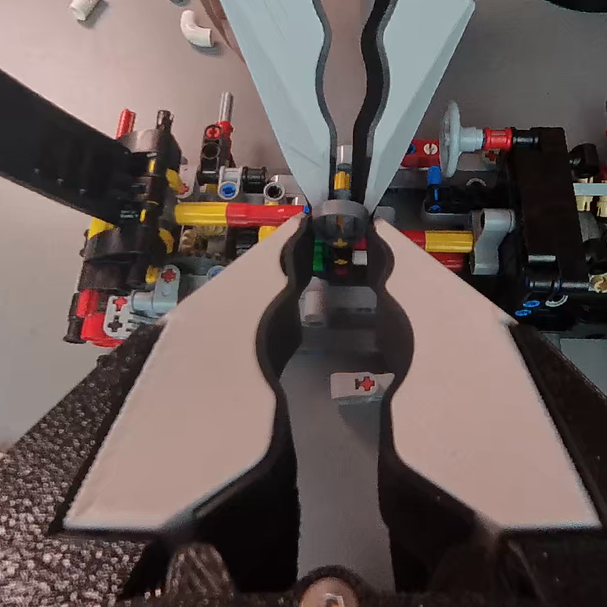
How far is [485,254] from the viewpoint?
16.3cm

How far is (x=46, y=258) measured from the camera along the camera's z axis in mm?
211

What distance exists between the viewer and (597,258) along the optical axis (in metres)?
0.149

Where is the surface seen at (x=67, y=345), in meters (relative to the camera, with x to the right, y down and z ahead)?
(-0.084, 0.014, 0.198)

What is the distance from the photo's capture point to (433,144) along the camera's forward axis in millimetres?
171

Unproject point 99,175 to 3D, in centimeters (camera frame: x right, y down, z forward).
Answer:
(-5.5, -3.6, 14.6)

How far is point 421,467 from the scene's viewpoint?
0.231ft

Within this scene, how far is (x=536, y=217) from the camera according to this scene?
0.144 meters

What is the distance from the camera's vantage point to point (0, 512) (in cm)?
6.9

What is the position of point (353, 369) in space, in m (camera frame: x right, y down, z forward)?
(0.019, 0.023, 0.186)

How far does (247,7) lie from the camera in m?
0.119

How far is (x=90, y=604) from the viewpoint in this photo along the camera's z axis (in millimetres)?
60
